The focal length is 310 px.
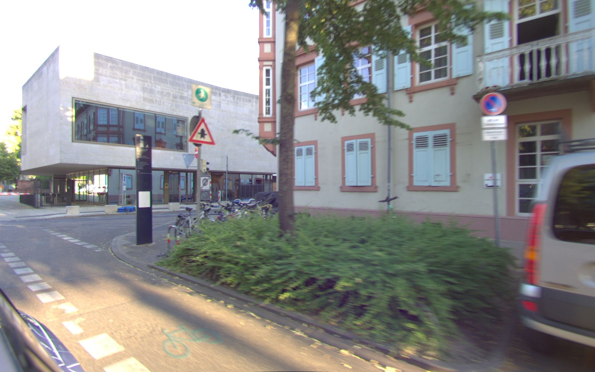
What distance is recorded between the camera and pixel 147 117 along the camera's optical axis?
1418 inches

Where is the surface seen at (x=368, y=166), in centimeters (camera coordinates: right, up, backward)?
(262, 62, -1069)

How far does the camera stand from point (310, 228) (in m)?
6.28

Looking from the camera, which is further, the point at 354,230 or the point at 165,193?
the point at 165,193

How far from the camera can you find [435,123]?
30.4ft

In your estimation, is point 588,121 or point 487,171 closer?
point 588,121

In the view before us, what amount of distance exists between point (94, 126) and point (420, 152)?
37.6 metres

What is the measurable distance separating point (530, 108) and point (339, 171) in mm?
5807

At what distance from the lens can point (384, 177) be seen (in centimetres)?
1036

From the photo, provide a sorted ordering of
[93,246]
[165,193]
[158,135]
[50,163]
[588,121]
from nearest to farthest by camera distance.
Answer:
[588,121] → [93,246] → [50,163] → [158,135] → [165,193]

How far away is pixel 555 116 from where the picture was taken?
24.5ft

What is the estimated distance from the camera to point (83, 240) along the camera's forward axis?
9316 mm

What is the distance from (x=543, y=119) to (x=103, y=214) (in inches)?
879

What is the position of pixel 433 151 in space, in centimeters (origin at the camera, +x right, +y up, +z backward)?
(422, 98, -929)

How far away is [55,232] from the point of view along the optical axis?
1119 cm

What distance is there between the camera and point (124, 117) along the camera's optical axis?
34.0 metres

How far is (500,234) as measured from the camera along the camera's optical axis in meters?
8.13

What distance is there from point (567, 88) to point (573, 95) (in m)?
0.29

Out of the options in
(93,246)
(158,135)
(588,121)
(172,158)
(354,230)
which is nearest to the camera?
(354,230)

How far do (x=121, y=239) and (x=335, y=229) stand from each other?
650 centimetres

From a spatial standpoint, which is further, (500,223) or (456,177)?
(456,177)

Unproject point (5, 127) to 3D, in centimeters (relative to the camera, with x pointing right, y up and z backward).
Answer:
(-6633, 1284, -7143)

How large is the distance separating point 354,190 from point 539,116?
5529 mm
